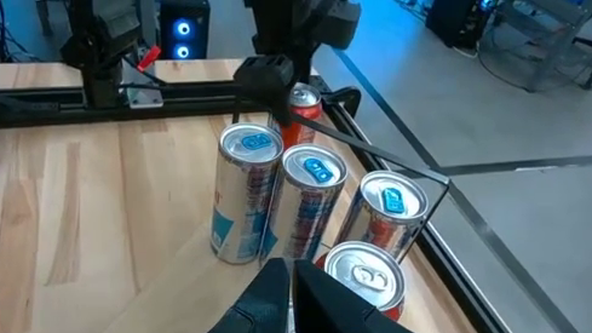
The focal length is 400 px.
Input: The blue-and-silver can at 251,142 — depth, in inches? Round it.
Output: About 13 in.
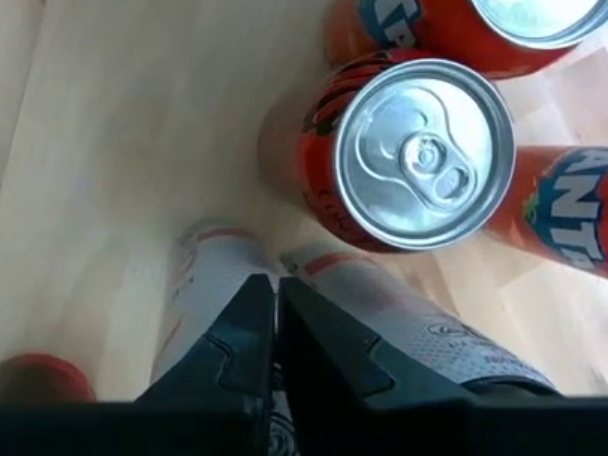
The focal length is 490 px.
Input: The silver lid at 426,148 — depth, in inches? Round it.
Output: About 5 in.
